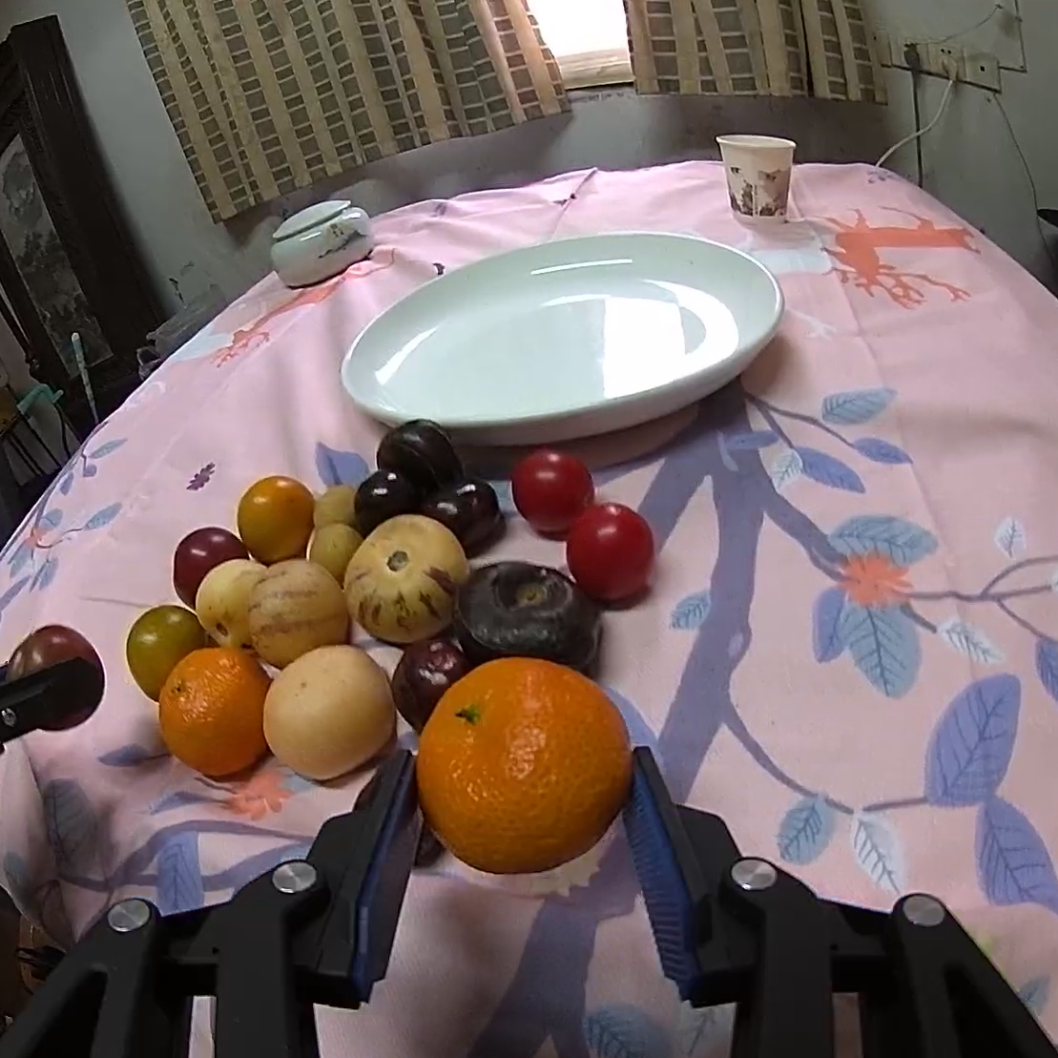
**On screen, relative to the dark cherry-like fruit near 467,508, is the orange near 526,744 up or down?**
down

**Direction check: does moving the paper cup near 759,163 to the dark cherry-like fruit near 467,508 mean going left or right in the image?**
left

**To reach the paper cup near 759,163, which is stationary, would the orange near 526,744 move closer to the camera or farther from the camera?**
farther

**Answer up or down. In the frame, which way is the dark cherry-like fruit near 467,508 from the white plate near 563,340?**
down

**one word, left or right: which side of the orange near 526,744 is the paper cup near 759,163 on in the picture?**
right

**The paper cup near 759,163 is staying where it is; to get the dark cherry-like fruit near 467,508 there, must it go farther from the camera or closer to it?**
farther

